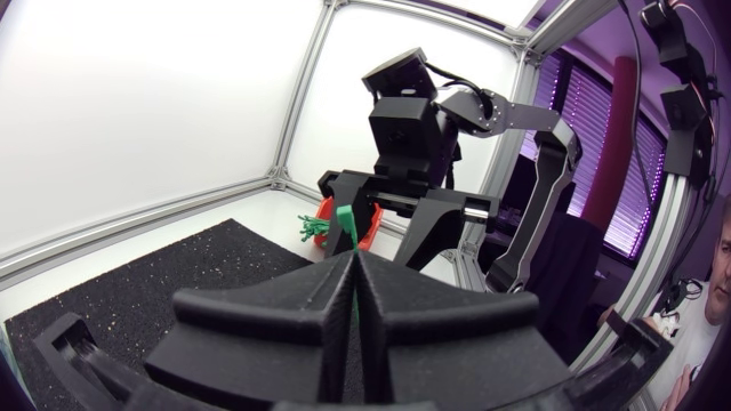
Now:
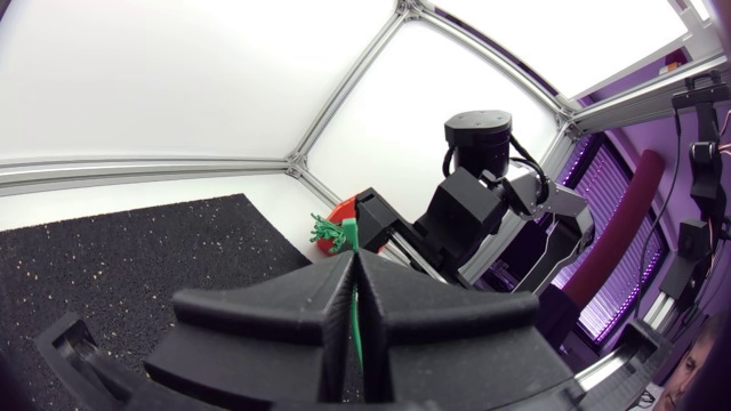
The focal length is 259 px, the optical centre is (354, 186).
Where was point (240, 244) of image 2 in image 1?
[238, 264]
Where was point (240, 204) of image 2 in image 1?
[231, 229]
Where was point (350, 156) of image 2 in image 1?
[326, 153]
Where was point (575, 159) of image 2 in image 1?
[548, 87]
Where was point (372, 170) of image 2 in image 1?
[352, 159]
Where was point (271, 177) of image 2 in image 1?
[257, 196]
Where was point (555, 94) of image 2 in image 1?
[503, 28]
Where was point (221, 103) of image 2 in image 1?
[185, 141]
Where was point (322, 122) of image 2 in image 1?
[290, 129]
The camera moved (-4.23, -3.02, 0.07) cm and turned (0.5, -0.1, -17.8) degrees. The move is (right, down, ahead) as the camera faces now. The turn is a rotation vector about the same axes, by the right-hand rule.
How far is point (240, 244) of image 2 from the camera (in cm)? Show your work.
Match in image 1: (238, 264)
Lens distortion: too large to triangulate
Depth: about 43.4 cm
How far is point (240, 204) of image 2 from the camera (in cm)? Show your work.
Match in image 1: (231, 229)
Lens distortion: too large to triangulate
Depth: about 53.5 cm
